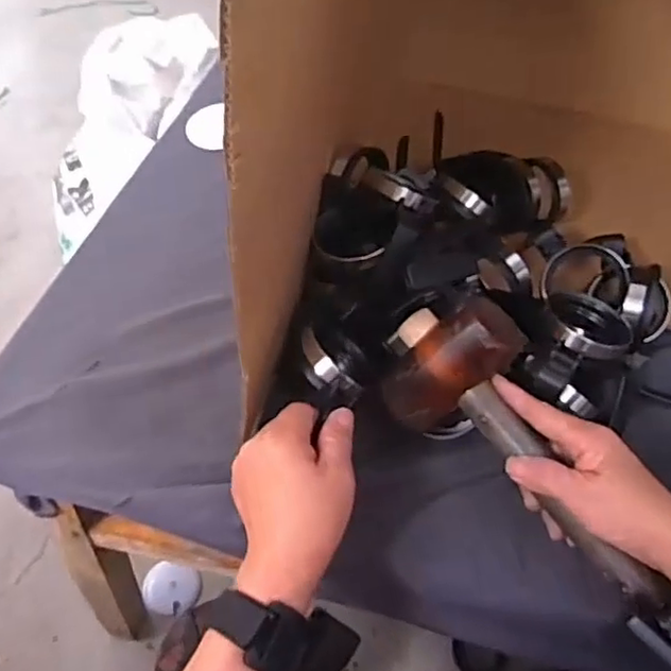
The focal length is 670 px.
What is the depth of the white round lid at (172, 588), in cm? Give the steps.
Endpoints: (141, 587), (202, 587)
Real size ≈ 8.3 cm
Size in the image = 202 - 141 = 61 px
Distance = focal length * real size / size in the image = 670 * 8.3 / 61 = 91.2 cm
